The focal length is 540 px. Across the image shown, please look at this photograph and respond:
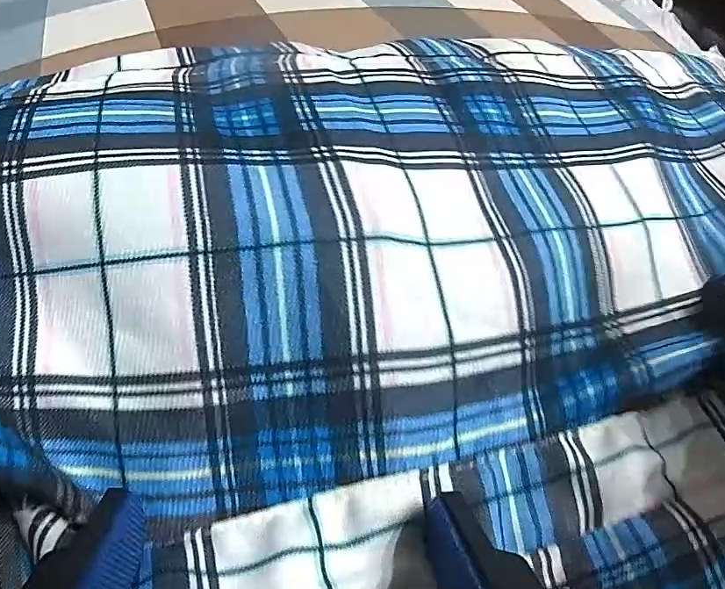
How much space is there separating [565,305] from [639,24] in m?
0.353

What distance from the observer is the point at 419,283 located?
123 millimetres

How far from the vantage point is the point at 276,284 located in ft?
0.374

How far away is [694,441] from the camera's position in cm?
12.9

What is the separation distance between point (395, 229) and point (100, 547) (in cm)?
9.0

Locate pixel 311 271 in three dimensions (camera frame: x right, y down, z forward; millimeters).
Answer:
(-11, -5, 116)

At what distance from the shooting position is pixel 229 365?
0.360 feet

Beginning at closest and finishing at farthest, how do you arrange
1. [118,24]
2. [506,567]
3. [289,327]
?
[506,567], [289,327], [118,24]

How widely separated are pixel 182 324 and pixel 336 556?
58 millimetres

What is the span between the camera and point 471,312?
125mm

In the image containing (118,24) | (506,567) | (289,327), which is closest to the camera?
(506,567)

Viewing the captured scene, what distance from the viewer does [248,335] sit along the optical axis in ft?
0.365

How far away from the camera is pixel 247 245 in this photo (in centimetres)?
11.5

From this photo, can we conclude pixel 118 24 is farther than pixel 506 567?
Yes

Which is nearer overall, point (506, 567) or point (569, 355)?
point (506, 567)

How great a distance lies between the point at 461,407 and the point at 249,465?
4.9 cm

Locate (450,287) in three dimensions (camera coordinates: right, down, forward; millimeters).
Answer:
(20, -2, 125)

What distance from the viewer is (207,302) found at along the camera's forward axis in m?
0.110

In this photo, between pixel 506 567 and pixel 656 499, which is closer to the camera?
pixel 506 567

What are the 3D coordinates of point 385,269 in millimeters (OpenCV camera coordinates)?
(5, -6, 121)

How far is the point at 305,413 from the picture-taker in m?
0.112

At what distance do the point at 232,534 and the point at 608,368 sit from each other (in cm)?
10.3

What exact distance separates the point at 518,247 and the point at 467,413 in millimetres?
43
